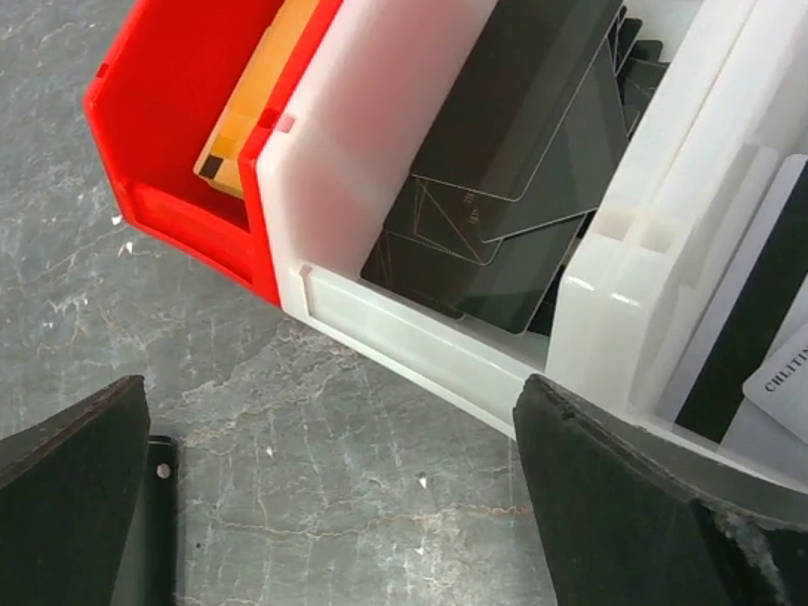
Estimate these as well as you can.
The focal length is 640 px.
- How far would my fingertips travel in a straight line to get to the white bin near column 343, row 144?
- ~10.7 centimeters
